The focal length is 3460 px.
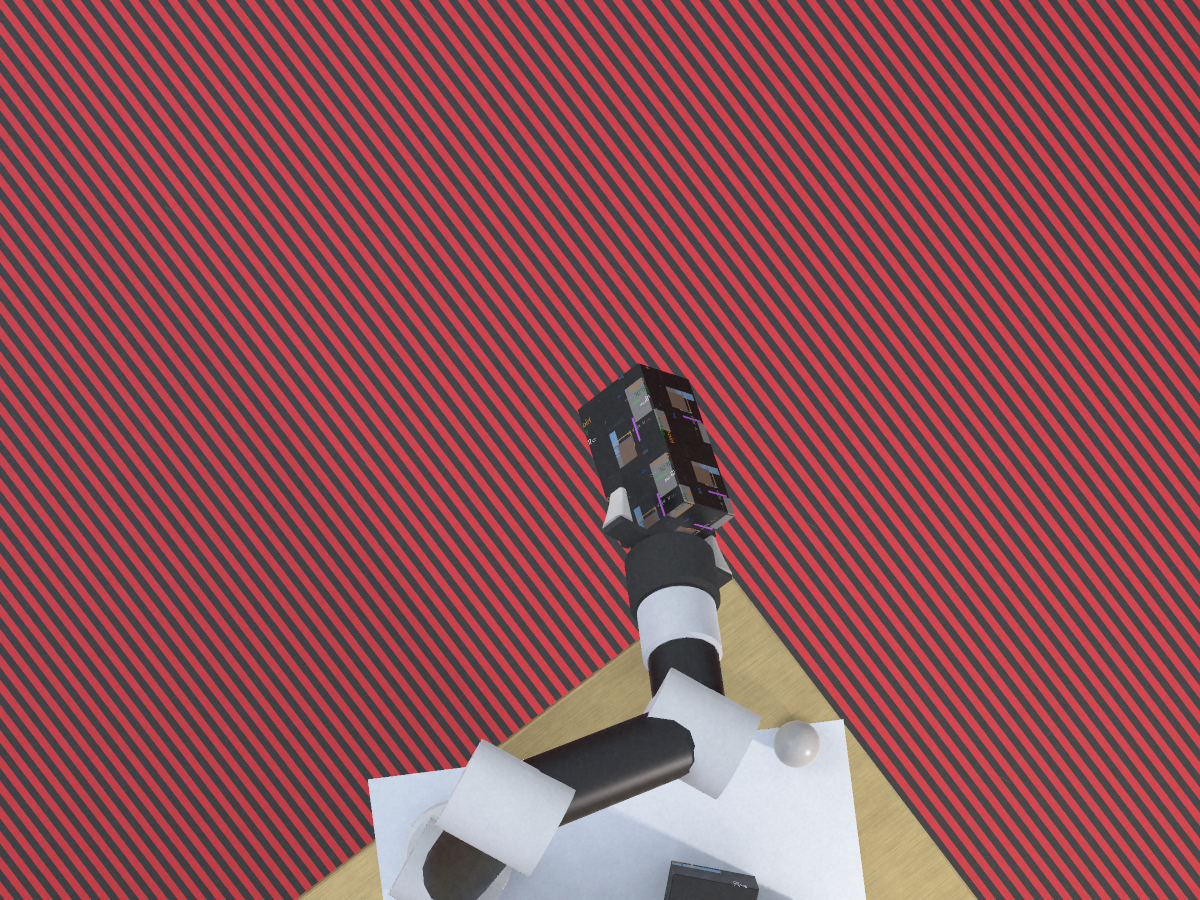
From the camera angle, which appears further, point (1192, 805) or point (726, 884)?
point (1192, 805)

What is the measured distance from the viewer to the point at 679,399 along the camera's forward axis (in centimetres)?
278.6

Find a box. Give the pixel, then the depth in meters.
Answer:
[657,452], 2.738 meters

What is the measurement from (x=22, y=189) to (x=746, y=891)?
4.186 feet

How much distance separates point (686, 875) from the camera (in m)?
2.862

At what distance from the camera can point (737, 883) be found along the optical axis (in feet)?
9.425

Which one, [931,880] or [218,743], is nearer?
[931,880]

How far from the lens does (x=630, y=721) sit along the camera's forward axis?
2.567 m

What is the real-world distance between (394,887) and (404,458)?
98.8 centimetres

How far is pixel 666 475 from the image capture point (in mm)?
2726

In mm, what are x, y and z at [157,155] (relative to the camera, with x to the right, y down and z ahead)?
(-471, -313, 3681)

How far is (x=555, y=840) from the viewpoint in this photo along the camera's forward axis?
115.73 inches

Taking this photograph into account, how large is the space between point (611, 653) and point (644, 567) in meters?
1.025

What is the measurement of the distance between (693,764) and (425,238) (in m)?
1.225

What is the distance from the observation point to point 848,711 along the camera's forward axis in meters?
3.693

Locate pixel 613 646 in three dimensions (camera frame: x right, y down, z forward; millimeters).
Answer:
(14, 210, 3691)

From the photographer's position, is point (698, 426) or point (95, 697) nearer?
point (698, 426)

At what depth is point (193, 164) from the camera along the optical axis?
368.2cm
